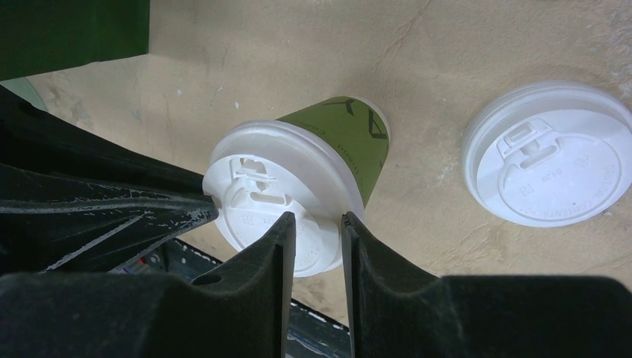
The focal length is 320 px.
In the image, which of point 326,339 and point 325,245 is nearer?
point 325,245

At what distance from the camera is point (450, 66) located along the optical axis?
202 mm

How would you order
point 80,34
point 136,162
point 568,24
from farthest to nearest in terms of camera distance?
1. point 80,34
2. point 568,24
3. point 136,162

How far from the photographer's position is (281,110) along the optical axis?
275 millimetres

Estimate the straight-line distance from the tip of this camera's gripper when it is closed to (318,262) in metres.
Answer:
0.031

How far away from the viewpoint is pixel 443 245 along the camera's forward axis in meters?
0.268

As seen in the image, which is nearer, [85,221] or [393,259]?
[393,259]

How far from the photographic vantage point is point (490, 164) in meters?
0.187

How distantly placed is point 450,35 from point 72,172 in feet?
0.690

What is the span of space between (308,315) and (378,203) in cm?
20.3

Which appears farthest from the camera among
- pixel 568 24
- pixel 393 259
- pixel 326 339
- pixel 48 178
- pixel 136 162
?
pixel 326 339

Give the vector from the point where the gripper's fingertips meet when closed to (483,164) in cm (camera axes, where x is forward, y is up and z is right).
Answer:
(3.8, 2.7, 9.6)

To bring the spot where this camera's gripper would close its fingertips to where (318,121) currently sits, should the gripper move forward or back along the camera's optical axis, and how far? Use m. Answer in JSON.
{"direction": "forward", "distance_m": 0.024}

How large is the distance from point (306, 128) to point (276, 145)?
0.020m

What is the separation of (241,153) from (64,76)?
1.283ft

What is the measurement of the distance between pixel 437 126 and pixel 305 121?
0.342ft

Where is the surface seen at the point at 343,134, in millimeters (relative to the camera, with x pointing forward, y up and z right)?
(171, 26, 11)

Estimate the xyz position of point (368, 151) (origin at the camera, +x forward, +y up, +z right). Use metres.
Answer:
(0.186, 0.019, 0.027)

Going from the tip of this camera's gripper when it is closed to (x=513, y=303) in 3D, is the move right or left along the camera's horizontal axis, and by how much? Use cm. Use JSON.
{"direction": "right", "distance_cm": 2.1}

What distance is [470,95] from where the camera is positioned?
20.5 cm

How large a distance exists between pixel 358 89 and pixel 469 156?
90 mm

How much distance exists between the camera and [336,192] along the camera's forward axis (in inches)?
5.61

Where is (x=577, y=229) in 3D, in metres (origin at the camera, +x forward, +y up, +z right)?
(0.215, -0.030, 0.172)

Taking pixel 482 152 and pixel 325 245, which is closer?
pixel 325 245

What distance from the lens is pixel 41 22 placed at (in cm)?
21.9

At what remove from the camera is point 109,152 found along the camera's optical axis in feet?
0.462

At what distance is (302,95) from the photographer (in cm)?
26.0
